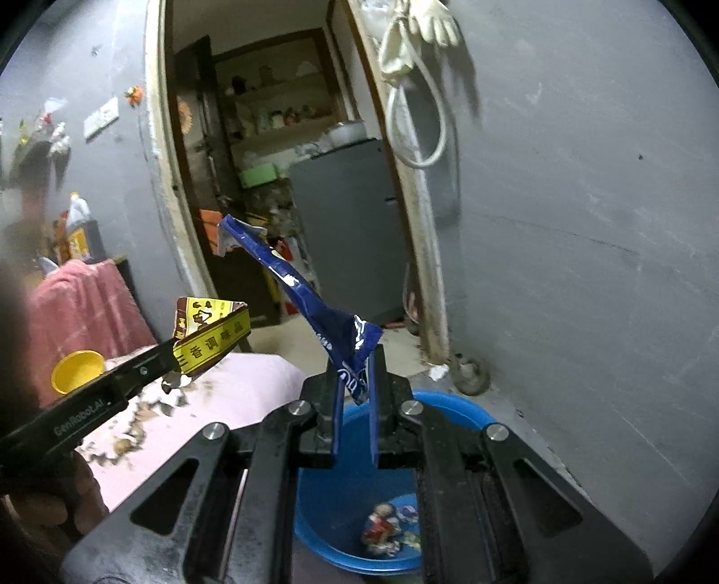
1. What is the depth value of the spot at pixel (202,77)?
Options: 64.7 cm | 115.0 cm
115.0 cm
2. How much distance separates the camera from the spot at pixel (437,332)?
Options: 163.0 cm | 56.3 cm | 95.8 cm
95.8 cm
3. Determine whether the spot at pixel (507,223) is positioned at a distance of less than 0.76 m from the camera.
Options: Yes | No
Yes
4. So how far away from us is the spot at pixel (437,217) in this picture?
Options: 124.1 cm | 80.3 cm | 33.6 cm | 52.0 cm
80.3 cm
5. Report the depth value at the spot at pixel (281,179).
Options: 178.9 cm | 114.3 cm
178.9 cm
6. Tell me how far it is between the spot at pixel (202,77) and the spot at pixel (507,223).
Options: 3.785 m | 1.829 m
1.829 m
